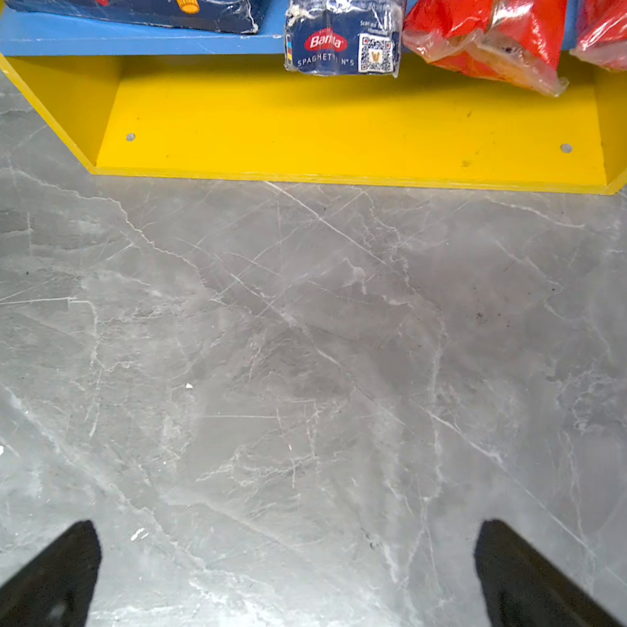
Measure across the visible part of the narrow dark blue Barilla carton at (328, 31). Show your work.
Real size ~ 5.9 cm
Edge pixels: (285, 31), (400, 33)
Size in the image = sqrt((400 - 285)**2 + (33 - 31)**2) = 115 px
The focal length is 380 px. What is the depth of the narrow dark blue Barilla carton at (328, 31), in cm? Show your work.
Depth = focal length * real size / size in the image = 380 * 5.9 / 115 = 19.5 cm
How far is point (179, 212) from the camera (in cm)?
38.5
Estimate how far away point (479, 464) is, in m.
0.29
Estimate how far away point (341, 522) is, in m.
0.29
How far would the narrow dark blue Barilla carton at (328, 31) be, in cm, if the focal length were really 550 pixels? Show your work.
Depth = focal length * real size / size in the image = 550 * 5.9 / 115 = 28.2 cm
